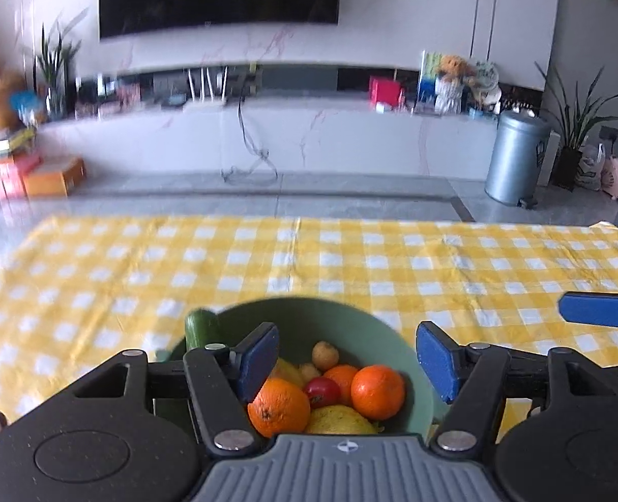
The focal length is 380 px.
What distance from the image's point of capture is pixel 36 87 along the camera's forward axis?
163.4 cm

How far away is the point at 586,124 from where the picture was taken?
1.538 m

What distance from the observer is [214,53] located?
166.7 centimetres

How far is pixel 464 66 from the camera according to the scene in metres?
1.613

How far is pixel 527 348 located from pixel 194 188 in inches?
59.24

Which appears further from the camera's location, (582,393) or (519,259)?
(519,259)

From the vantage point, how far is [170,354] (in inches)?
10.54

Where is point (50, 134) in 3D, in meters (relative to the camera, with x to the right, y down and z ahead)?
(-1.405, -0.600, 1.622)

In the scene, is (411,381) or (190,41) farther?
(190,41)

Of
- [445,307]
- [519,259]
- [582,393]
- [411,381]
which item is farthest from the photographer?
[519,259]

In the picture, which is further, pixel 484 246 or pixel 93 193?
pixel 93 193

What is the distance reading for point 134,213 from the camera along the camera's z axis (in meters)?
1.435

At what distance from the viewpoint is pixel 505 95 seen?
5.697 ft

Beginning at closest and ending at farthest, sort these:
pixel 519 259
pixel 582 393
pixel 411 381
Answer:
pixel 582 393
pixel 411 381
pixel 519 259

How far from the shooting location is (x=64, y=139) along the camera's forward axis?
164.3 cm

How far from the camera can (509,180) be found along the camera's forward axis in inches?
59.37

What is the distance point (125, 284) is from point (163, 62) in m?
1.665

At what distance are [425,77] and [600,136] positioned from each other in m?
1.288

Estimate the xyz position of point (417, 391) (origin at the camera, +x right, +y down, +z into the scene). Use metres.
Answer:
(0.078, 0.105, 0.261)

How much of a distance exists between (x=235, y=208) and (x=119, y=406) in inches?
56.61

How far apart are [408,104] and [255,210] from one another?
0.922 meters

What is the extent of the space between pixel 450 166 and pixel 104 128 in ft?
5.648

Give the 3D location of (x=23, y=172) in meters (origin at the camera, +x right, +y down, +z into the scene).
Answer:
(-1.518, -0.391, 1.545)
